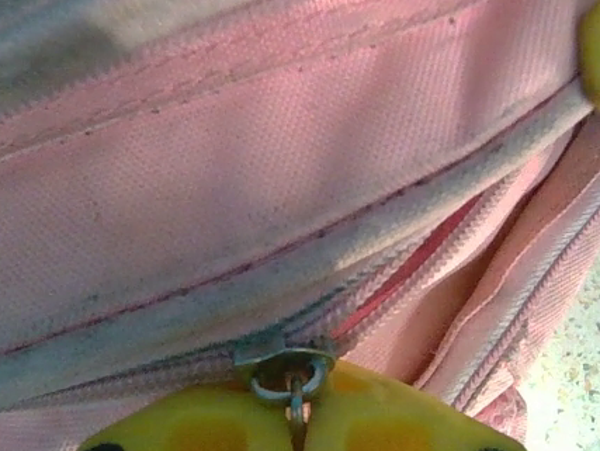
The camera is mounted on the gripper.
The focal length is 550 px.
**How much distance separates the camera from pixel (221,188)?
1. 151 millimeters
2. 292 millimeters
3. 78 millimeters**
3.

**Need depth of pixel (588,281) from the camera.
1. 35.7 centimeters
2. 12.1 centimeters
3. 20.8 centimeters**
3.

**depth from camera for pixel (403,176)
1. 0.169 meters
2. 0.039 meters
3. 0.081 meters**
3.

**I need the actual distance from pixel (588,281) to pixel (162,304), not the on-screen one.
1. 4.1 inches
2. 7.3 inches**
2.

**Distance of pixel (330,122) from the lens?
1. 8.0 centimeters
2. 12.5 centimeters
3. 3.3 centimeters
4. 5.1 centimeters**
1.

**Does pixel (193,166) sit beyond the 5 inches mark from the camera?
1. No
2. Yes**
1.

